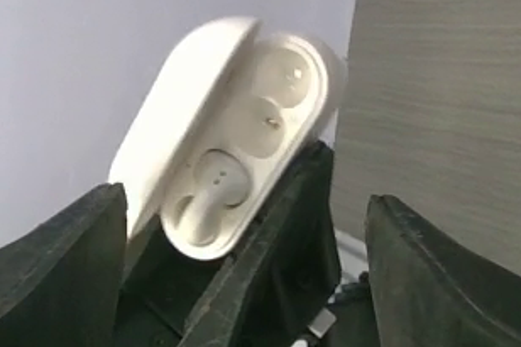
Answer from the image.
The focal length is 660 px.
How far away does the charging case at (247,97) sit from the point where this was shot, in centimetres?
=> 16.8 centimetres.
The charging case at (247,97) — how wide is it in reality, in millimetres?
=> 39 millimetres.
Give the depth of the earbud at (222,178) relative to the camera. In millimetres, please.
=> 171 millimetres.
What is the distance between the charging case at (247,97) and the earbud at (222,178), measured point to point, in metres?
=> 0.022 metres.
